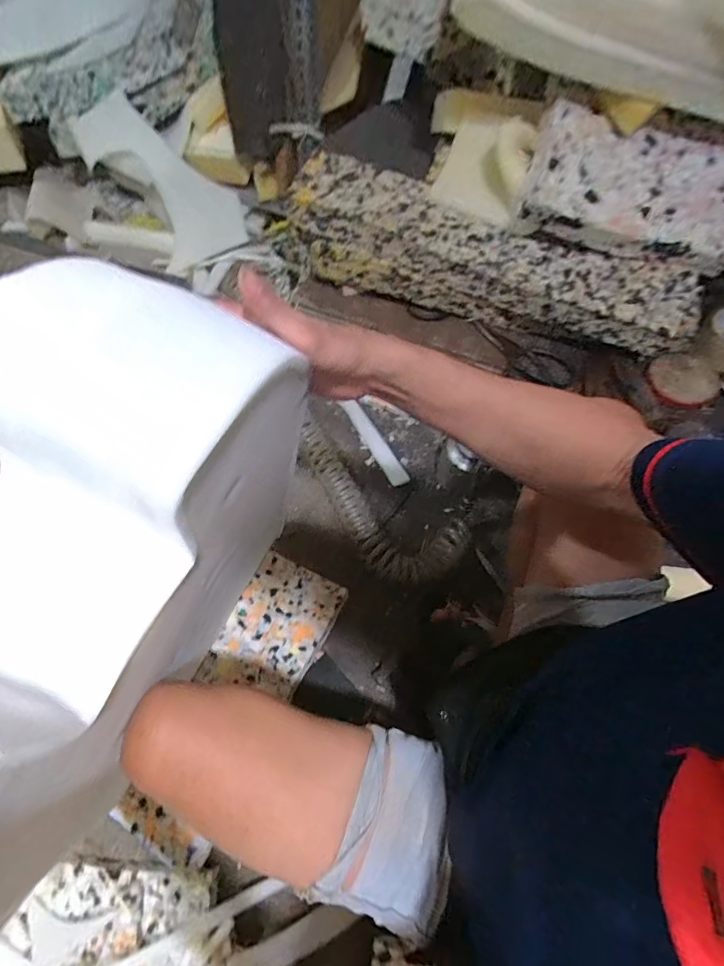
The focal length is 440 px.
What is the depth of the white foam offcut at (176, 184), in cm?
104.0
